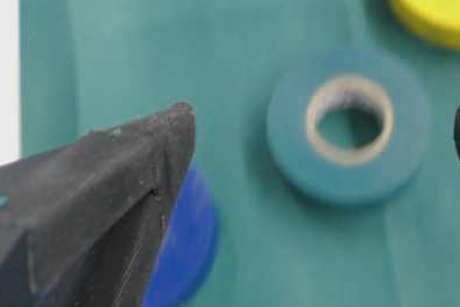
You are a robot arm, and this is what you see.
Planning a pinch grasp on the blue roll near (352, 78): how wide is it?
A. 3 inches
B. 1 inch
A

